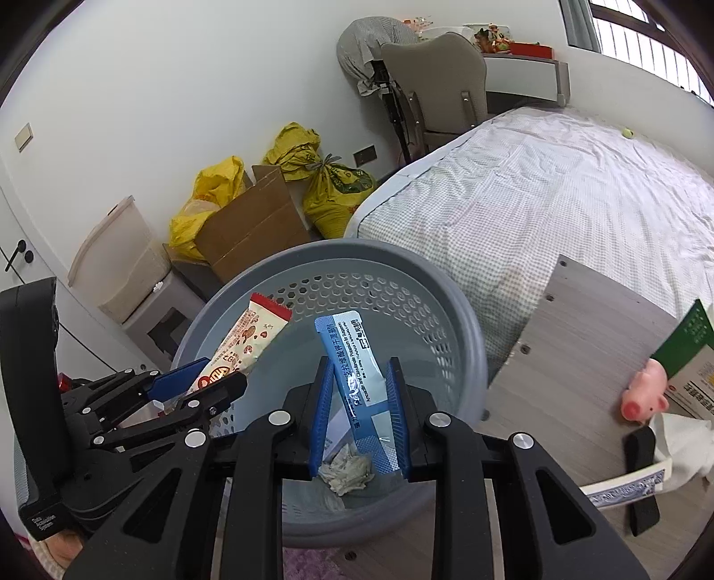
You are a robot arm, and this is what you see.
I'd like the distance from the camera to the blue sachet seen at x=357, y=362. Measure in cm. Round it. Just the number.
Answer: 13
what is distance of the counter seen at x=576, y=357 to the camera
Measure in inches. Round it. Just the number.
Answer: 6
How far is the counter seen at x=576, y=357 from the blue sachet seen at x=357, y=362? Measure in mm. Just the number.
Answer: 162
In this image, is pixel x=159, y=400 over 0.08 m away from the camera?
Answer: yes
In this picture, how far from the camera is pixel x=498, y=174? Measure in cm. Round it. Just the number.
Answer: 49
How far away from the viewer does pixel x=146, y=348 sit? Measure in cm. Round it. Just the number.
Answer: 75
